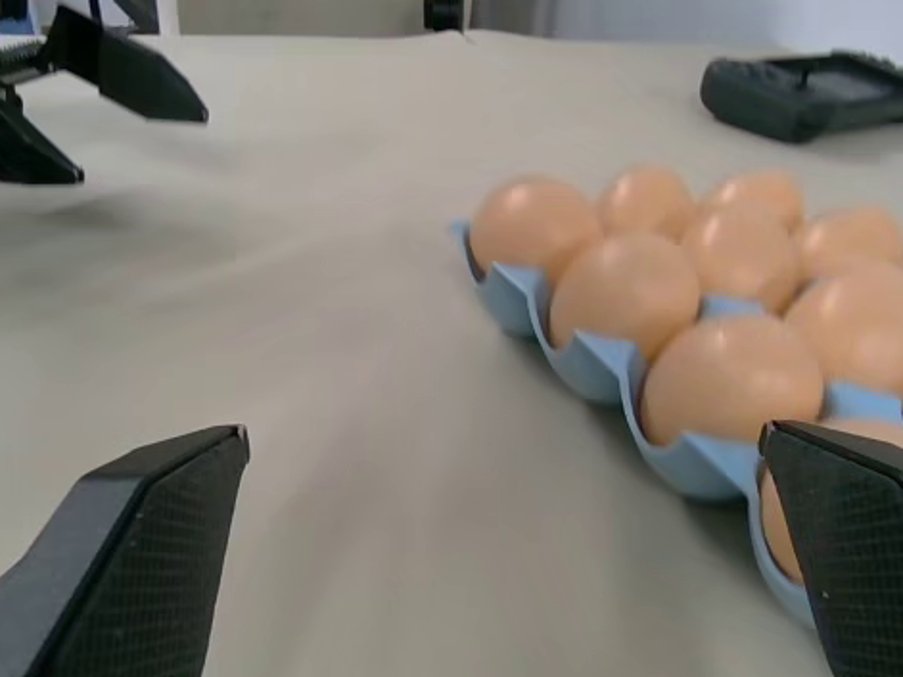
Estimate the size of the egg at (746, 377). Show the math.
Real size ≈ 4.4 cm
Edges: (645, 382), (821, 374)
Size in pixels = √((821 - 645)² + (382 - 374)²) = 176 px
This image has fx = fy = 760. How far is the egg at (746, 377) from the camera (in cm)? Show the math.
Distance from the camera = focal length · real size / size in pixels = 760 · 4.4 / 176 = 19.0 cm
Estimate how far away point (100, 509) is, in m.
0.070
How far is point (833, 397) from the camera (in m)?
0.196
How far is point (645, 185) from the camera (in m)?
0.285
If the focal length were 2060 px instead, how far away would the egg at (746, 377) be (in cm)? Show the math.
Distance from the camera = focal length · real size / size in pixels = 2060 · 4.4 / 176 = 51.5 cm
